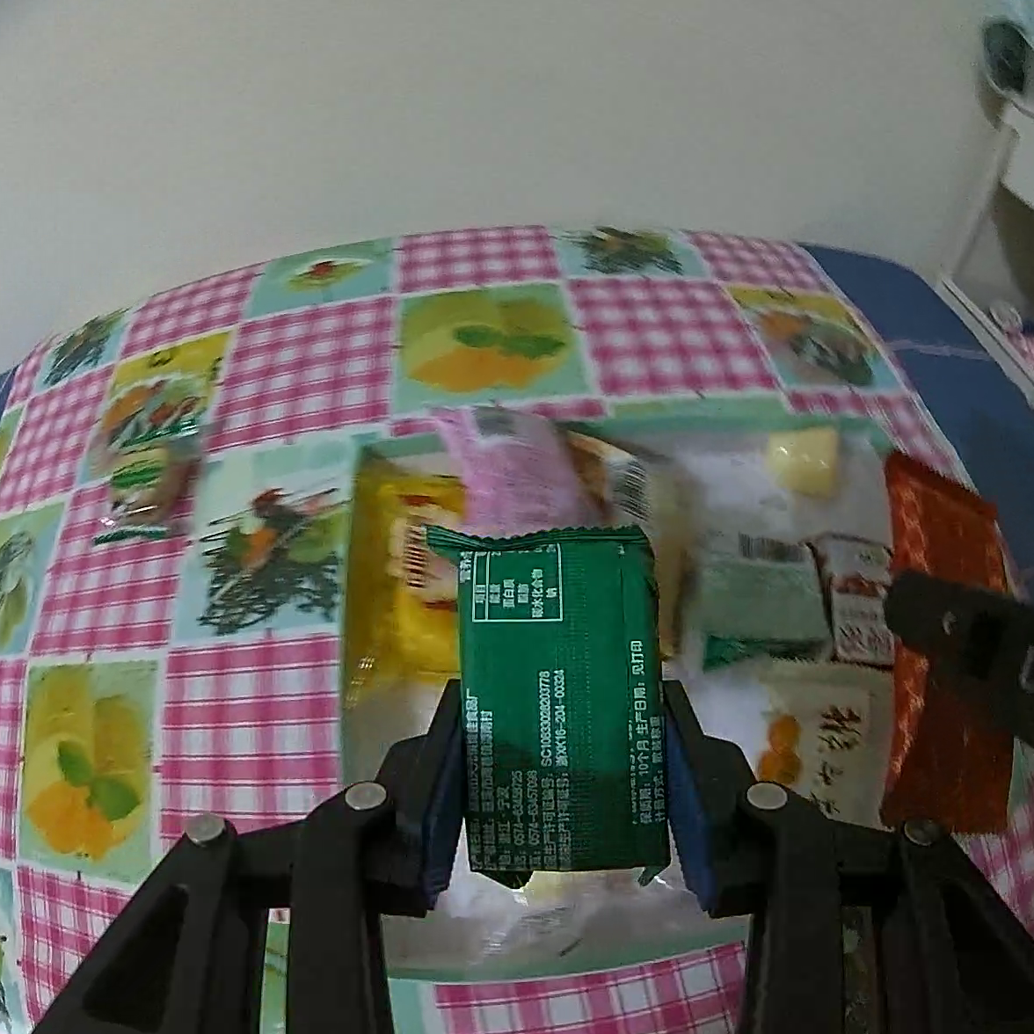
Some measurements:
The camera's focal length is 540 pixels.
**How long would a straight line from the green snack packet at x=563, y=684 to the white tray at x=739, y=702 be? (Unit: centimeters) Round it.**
about 13 cm

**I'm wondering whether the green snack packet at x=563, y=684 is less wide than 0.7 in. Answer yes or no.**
no

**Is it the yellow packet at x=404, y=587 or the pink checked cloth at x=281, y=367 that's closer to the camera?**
the yellow packet

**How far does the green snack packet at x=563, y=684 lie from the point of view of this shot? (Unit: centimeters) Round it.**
about 10 cm

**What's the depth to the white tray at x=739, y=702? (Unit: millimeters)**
about 206 mm

